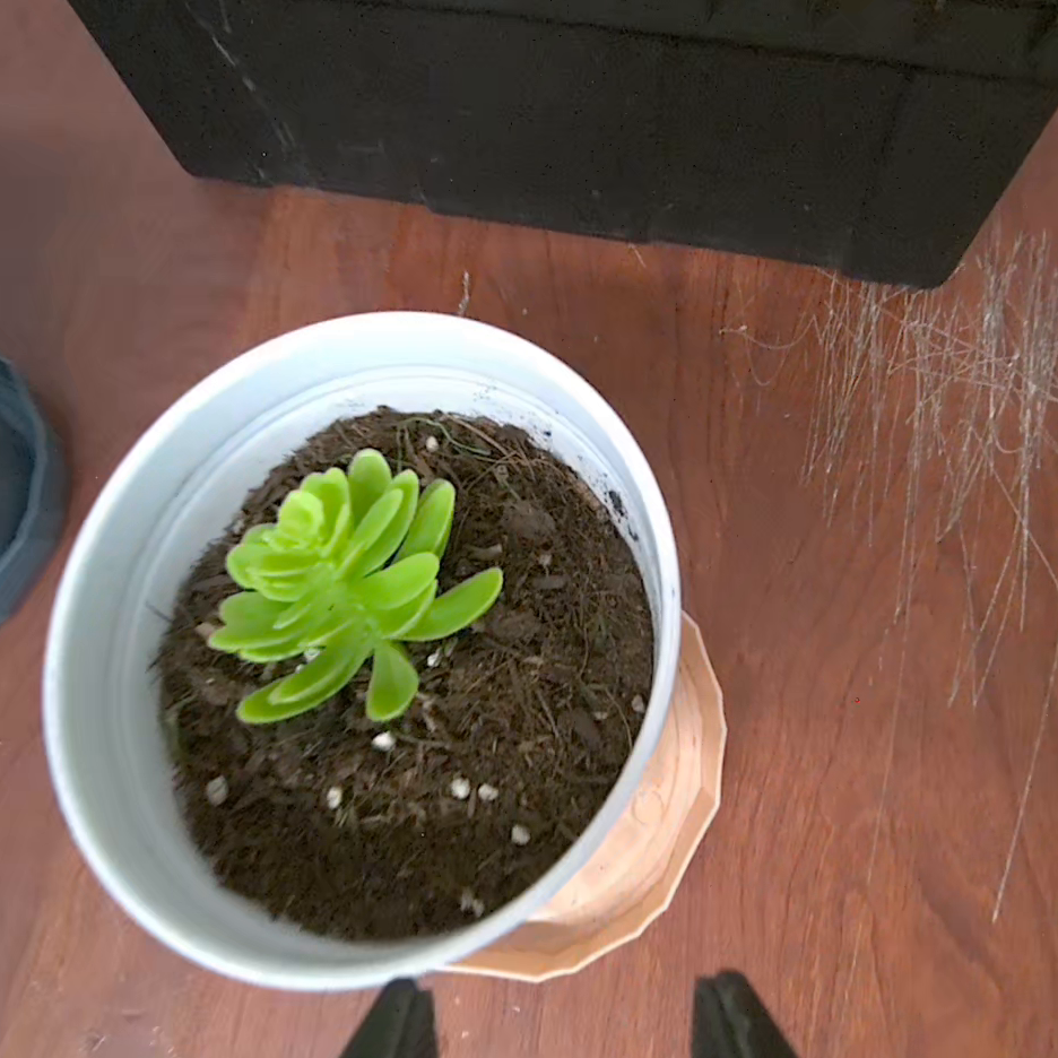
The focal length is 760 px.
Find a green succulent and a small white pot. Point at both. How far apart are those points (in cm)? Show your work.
Green succulent: at (339, 570), depth ≈ 16.4 cm
Small white pot: at (422, 363), depth ≈ 17.8 cm
Difference across the image ≈ 4.8 cm
Depth difference = 17.8 - 16.4 = 1.4 cm
Total distance = √(difference across the image² + depth difference²) = √(4.8² + 1.4²) = 5.0 cm
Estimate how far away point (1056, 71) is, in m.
0.19
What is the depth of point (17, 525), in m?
0.28
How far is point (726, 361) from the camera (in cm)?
29.2
